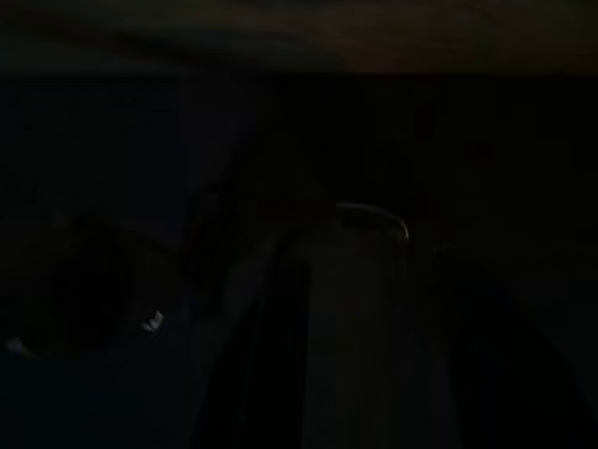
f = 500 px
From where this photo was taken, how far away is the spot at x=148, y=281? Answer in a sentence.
The spot at x=148, y=281 lies at roughly 41.9 centimetres from the camera.

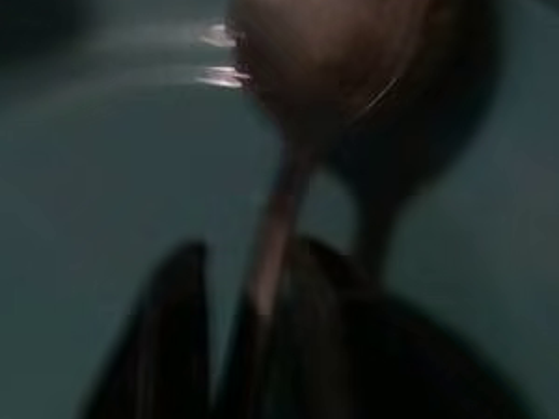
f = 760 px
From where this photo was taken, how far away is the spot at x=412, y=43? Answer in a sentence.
The spot at x=412, y=43 lies at roughly 12.3 centimetres from the camera.

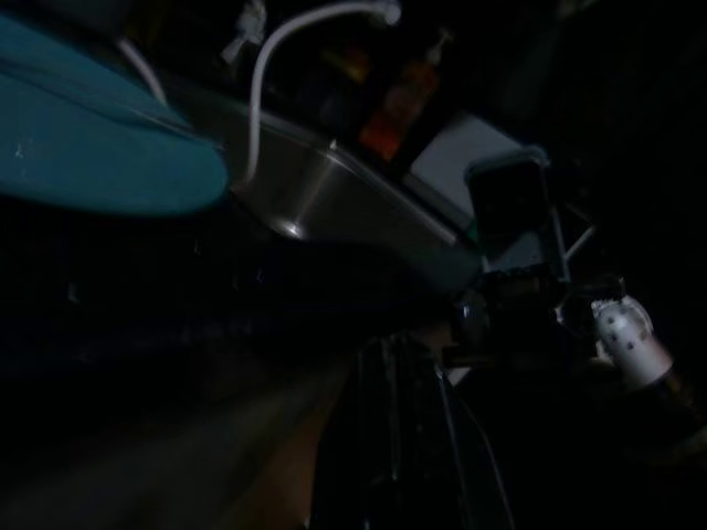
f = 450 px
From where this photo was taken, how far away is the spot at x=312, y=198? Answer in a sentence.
The spot at x=312, y=198 lies at roughly 80.9 centimetres from the camera.

